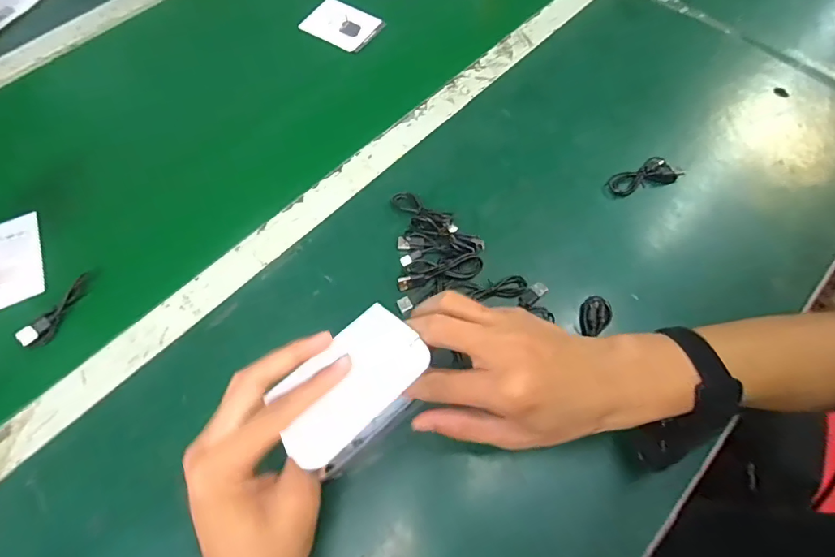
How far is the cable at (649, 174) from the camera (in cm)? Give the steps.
Opposite edges: (606, 191), (681, 170)
Physical span ≈ 8.5 cm
Apparent span = √((681 − 606)² + (191 − 170)²) = 78 px
Focal length ≈ 460 px
Depth = focal length × physical span ÷ apparent span = 460 × 8.5 ÷ 78 = 50.1 cm
